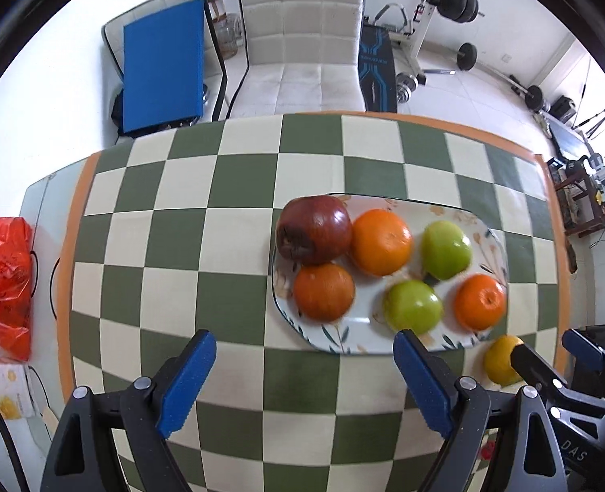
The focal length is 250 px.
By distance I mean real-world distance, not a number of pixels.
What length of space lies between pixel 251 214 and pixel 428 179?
22.6cm

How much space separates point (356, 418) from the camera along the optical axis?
0.721ft

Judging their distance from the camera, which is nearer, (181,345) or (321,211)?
(321,211)

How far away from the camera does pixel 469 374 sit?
0.742ft

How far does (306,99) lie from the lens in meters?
0.686

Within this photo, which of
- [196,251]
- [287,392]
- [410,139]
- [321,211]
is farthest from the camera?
[410,139]

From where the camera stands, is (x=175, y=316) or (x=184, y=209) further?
(x=184, y=209)

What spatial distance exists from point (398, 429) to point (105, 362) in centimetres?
39.2

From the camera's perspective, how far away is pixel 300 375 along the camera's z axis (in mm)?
233

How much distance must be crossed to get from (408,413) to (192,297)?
283 millimetres

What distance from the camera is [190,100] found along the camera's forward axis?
61.3cm

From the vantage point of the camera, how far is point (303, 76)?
28.24 inches

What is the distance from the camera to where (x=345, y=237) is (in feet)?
0.658

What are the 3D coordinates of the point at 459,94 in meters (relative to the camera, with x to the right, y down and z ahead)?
(1.115, -1.114, 1.271)

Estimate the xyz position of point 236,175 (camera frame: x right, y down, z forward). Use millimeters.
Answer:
(-80, -86, 286)

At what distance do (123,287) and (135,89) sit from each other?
715 mm

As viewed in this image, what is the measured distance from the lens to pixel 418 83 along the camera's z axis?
4.174ft

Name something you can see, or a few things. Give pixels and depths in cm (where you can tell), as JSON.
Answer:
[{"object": "green-and-cream checked cloth", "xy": [205, 247], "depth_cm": 26.6}, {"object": "red plastic bag", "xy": [3, 283]}, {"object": "floral oval plate", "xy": [382, 343], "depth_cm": 21.9}, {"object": "white seat", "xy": [302, 69], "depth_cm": 72.6}, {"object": "dark red apple", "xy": [314, 229], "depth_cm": 18.8}]
